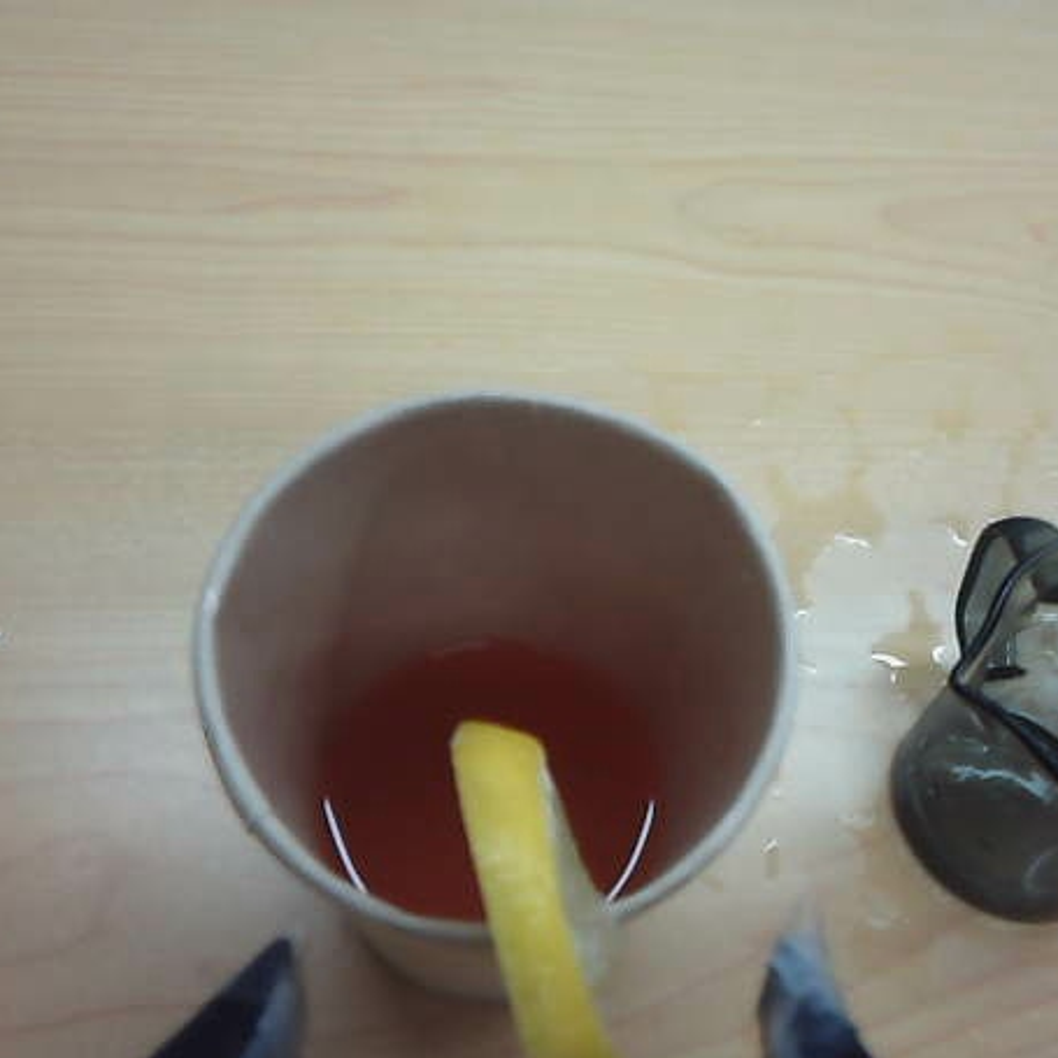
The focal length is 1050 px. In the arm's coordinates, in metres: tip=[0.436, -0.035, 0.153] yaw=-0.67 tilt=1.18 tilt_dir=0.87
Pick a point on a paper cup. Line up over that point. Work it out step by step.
Paper cup: at (287, 559)
Where the gripper would land: (528, 983)
Gap right in the image ~ -0.037 m
Gap up in the image ~ 0.058 m
Image right, in the arm's axes = (cos(yaw), sin(yaw)) = (cos(-0.67), sin(-0.67)) = (0.784, -0.621)
Image up, in the arm's axes = (-sin(yaw), cos(yaw)) = (0.621, 0.784)
Move = gap right * image right + gap up * image up = -0.037 * (0.784, -0.621) + 0.058 * (0.621, 0.784) = (0.007, 0.068) m
New position = tip + move = (0.436, -0.035) + (0.007, 0.068) = (0.443, 0.033) m
Length of the move = sqrt(0.007**2 + 0.068**2) = 0.068 m
Lined up to begin with (within 0.02 m)? 0.068 >= 0.02, so no
